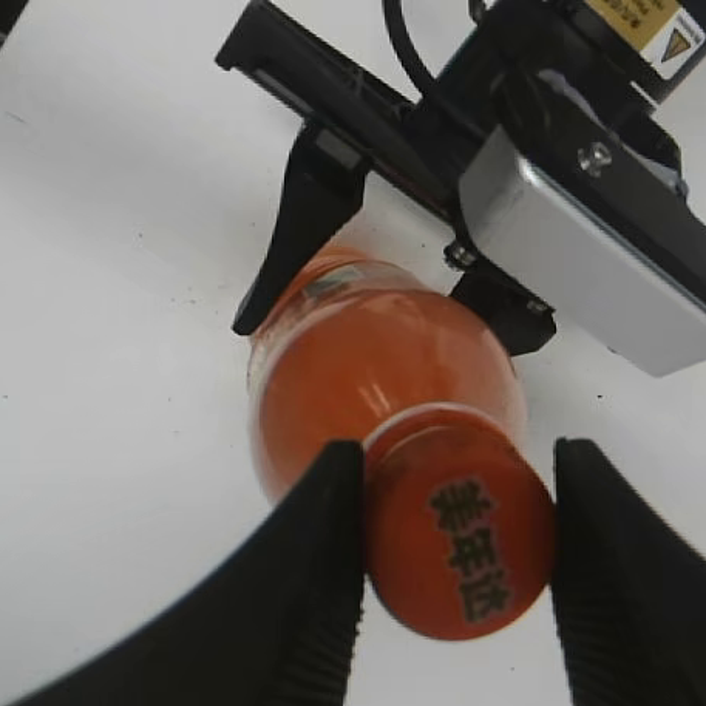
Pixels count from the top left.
| lateral and vertical TCP move to the orange bottle (millimeters) | left 18; up 10 |
| forward fingertip travel left to the orange bottle (millimeters) | 35 |
| depth reading for the orange cap near (459, 513) (millimeters) | 108 |
